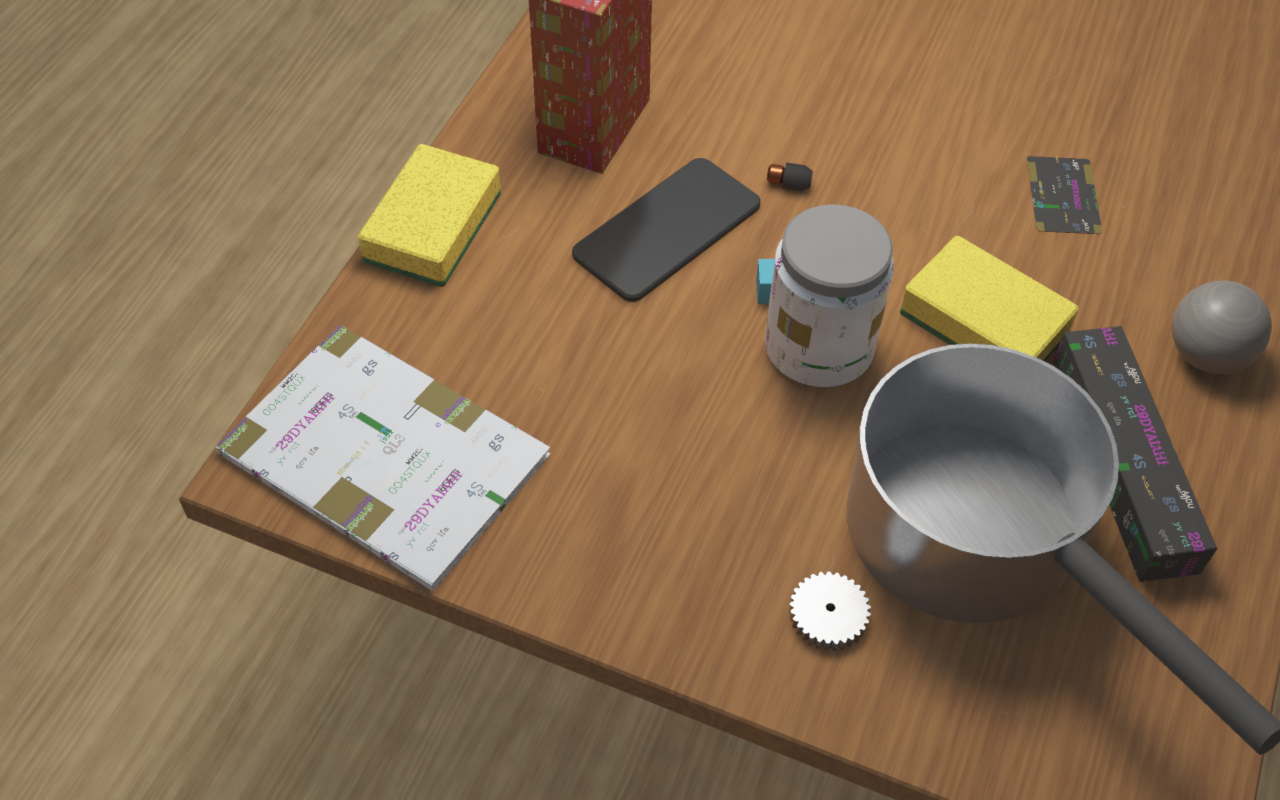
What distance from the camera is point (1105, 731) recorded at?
0.967 m

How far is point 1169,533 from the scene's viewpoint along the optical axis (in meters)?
1.012

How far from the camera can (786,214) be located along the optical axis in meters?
1.229

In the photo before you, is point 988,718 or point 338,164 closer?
point 988,718

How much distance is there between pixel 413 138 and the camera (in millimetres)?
2270

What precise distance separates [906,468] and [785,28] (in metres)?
0.488

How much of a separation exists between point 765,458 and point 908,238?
252 mm

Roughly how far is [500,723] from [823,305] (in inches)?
33.73

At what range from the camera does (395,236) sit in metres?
1.166

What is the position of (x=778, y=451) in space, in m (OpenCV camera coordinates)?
(0.102, 0.038, 1.092)

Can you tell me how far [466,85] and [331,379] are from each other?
1319 millimetres

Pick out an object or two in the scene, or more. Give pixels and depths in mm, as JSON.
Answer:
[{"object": "plug", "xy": [790, 176], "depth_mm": 1229}, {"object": "phone", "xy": [665, 229], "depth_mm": 1207}]

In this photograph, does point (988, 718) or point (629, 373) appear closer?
point (988, 718)

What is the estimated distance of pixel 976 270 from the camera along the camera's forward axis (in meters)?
1.152

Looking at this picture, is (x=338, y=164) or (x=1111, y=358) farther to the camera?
(x=338, y=164)

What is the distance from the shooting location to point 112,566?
1831 mm

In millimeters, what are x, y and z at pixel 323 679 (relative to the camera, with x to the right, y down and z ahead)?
(-373, 329, 1747)

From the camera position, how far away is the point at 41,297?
81.82 inches
